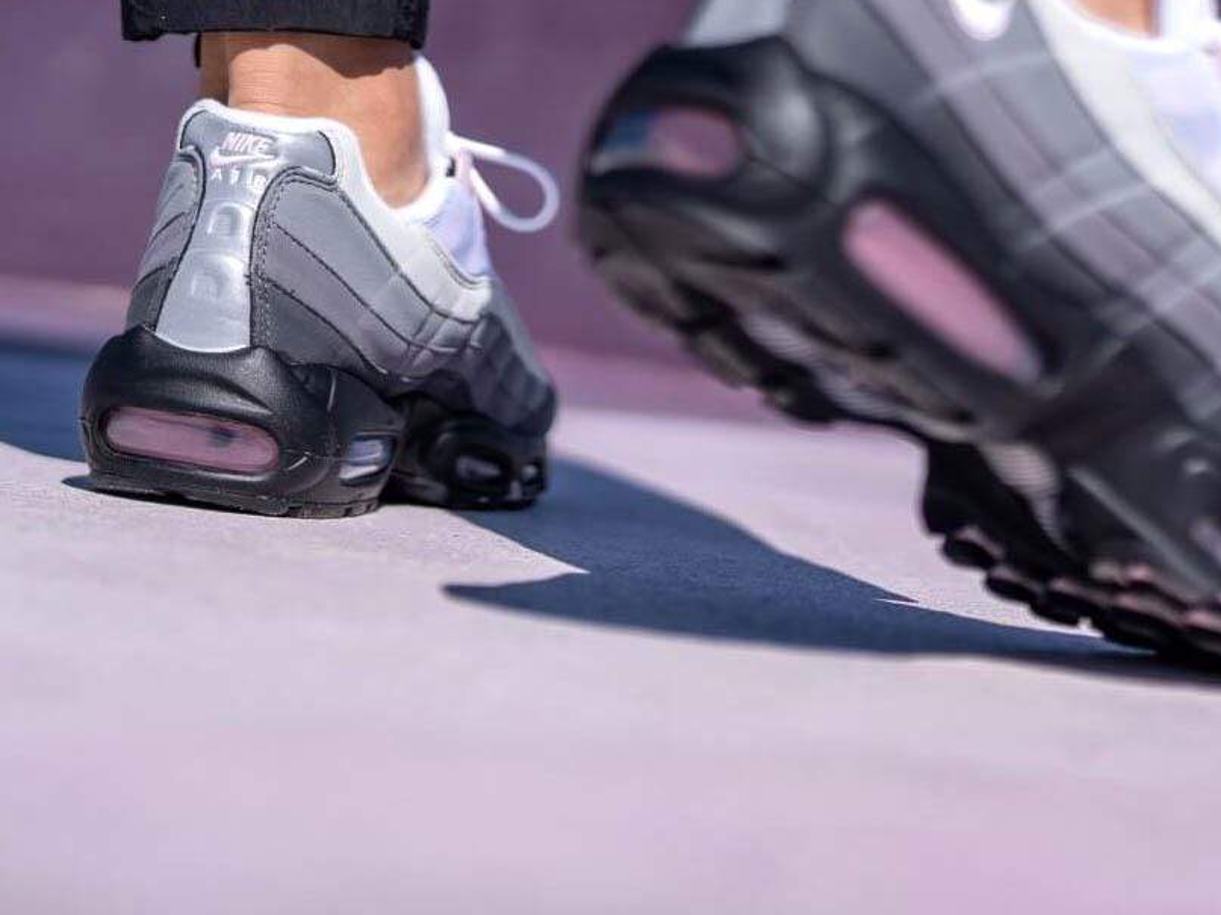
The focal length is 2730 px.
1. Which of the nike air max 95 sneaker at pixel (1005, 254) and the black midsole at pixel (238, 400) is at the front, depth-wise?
the nike air max 95 sneaker
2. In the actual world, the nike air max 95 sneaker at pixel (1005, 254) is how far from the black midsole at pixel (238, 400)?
roughly 29.0 cm
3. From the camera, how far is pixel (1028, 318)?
roughly 66.8 cm
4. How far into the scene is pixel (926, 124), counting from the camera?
roughly 66.2 cm
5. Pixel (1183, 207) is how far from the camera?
roughly 70.1 cm
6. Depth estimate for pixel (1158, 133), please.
roughly 70.2 cm
